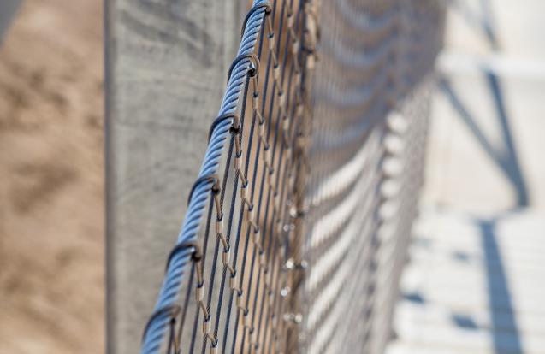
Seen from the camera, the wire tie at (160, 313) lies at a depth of 502 mm.
